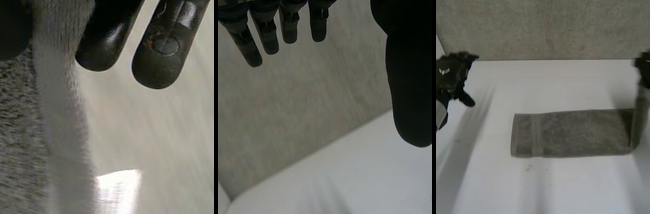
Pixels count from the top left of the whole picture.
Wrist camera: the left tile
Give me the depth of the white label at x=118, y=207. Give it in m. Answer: Approx. 0.641 meters
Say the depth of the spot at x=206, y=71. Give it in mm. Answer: Approx. 583 millimeters
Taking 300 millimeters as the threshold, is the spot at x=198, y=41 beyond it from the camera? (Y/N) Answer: Y
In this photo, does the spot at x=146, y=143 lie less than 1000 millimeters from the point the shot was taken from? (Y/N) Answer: Y
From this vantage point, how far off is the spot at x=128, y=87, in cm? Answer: Approx. 59.8 centimeters
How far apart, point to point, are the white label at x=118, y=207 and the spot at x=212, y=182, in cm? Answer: Approx. 15.8 centimeters
